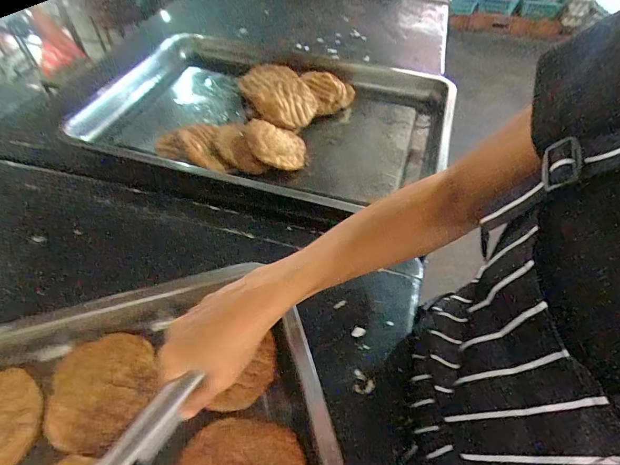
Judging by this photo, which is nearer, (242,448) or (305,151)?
(242,448)

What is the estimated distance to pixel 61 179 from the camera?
550mm

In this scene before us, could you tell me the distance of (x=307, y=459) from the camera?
345 millimetres

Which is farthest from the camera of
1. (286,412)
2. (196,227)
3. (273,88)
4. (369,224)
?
(273,88)

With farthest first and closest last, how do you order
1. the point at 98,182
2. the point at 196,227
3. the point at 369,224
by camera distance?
the point at 98,182, the point at 196,227, the point at 369,224

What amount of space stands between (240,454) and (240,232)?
0.851ft

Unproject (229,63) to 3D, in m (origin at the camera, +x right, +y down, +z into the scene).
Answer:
(-0.199, -0.419, 0.900)

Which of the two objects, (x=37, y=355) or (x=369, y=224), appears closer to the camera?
(x=369, y=224)

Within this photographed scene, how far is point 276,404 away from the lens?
36.7 centimetres

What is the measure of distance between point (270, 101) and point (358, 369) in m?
0.448

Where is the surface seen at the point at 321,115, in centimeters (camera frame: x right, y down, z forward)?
(2.2, -21.4, 66.4)

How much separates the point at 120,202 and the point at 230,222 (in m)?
0.162

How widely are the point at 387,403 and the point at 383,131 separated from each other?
0.468m

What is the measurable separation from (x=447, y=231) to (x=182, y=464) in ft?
1.033

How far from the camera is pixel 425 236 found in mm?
325

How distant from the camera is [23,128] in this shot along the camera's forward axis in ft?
5.893

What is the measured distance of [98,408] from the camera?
1.118 feet

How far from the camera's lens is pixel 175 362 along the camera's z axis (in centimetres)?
28.6

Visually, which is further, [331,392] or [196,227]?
[196,227]

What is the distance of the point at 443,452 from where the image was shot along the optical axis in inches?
13.50

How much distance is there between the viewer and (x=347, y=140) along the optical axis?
0.656 meters

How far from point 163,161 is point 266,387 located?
34.8 centimetres

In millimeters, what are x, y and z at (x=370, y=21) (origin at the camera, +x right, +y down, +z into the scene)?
(174, -608, 1050)
